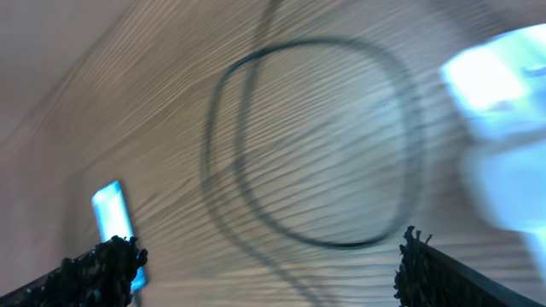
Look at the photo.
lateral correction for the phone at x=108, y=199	Left.
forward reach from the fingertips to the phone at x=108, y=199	278 millimetres.
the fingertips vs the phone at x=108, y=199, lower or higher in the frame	Lower.
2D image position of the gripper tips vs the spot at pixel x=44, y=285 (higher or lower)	Higher.
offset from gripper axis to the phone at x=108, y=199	Left by 249 millimetres and down by 169 millimetres.
